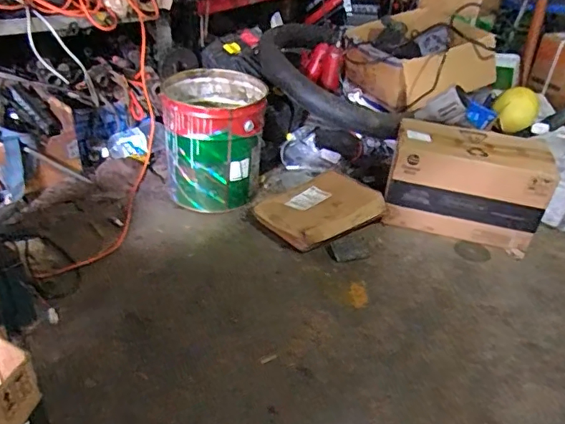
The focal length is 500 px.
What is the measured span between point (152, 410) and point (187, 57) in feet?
4.207

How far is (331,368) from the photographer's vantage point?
101.3 cm

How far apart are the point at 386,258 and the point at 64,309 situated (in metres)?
0.791

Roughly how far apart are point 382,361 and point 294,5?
1822mm

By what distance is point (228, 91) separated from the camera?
1549mm

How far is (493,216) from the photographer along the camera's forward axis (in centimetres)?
135.3

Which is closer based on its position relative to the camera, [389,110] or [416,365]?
[416,365]

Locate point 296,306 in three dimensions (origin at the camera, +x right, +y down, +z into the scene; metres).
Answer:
(0.031, 0.219, 1.153)

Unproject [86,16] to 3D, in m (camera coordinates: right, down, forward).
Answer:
(-0.563, -0.560, 1.412)

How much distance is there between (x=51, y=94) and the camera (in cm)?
153.3

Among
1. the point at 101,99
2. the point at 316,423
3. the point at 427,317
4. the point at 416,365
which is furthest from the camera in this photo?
the point at 101,99

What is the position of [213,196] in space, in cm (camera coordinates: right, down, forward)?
(-20.1, -4.5, 145.3)

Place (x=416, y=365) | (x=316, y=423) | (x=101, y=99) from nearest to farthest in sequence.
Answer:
1. (x=316, y=423)
2. (x=416, y=365)
3. (x=101, y=99)

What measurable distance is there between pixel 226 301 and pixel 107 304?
0.273 metres

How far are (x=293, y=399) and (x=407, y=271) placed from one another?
1.573 ft

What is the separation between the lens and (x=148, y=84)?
64.48 inches

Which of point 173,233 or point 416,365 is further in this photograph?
point 173,233

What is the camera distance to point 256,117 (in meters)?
1.339

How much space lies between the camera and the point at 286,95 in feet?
5.197

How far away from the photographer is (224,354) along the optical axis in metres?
1.030

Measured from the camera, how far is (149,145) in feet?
5.714

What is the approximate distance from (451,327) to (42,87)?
4.390ft

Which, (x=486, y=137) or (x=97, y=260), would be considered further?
(x=486, y=137)
